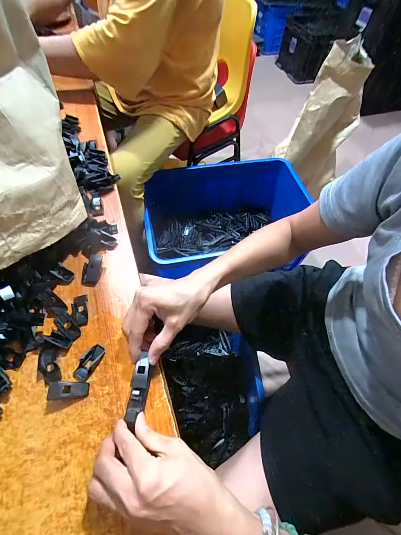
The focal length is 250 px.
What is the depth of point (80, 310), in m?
0.339
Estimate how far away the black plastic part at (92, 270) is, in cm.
37.0
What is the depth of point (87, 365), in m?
0.301
